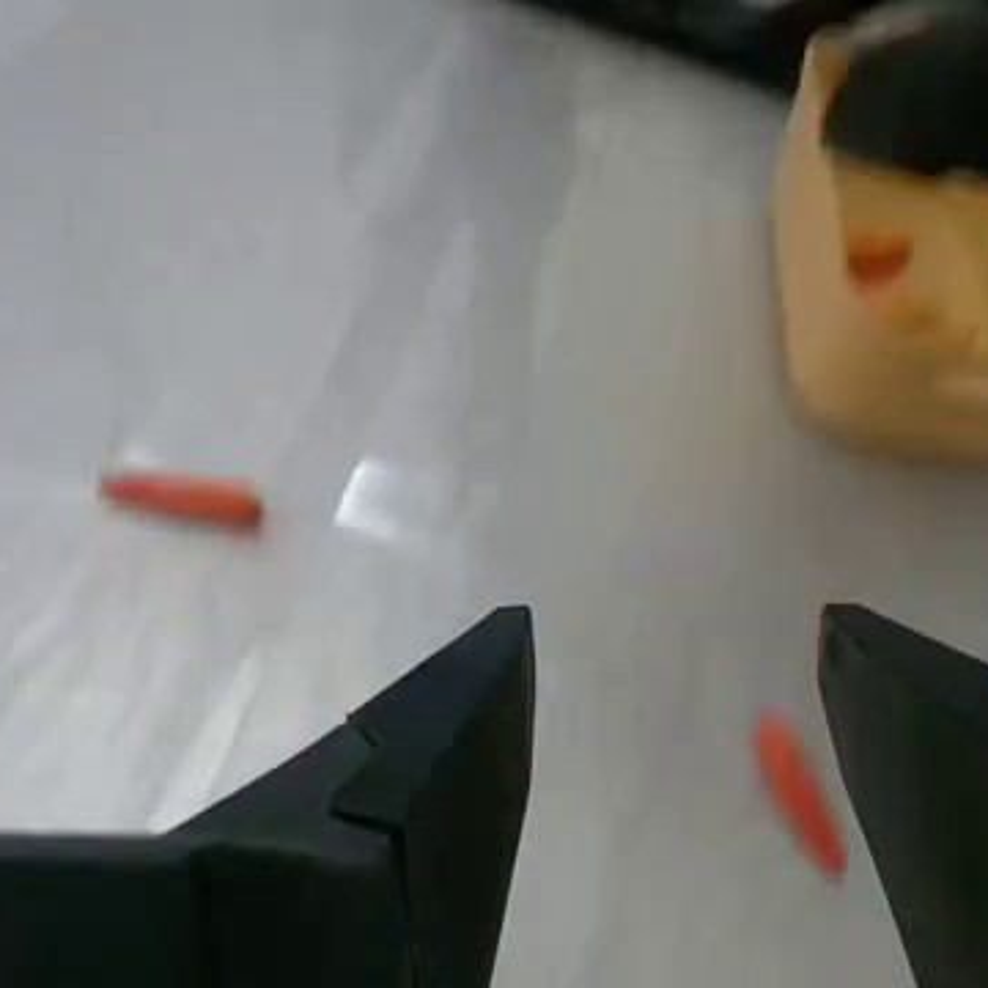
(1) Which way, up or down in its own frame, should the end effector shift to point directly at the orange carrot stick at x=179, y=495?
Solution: down
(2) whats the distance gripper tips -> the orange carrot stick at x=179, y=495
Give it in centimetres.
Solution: 25.2
